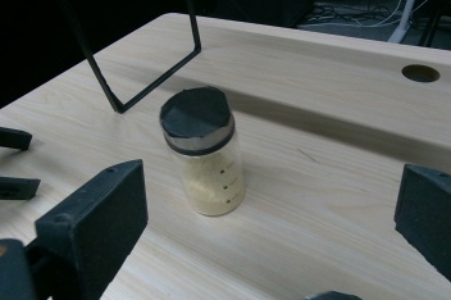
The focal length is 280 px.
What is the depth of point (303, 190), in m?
0.279
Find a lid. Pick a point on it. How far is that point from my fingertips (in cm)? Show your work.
Where the fingertips would meet: at (266, 169), depth ≈ 11.2 cm
Lid: at (196, 118), depth ≈ 19.8 cm
Forward = object depth - fingertip depth = 19.8 - 11.2 = 8.6 cm
Right of the fingertips ≈ -4.3 cm
Down from the fingertips ≈ -3.1 cm
Distance = sqrt(forward^2 + right^2 + down^2) = sqrt(8.6^2 + (-4.3)^2 + (-3.1)^2) = 10.1 cm
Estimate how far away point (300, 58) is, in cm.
45.7
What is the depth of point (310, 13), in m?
2.148
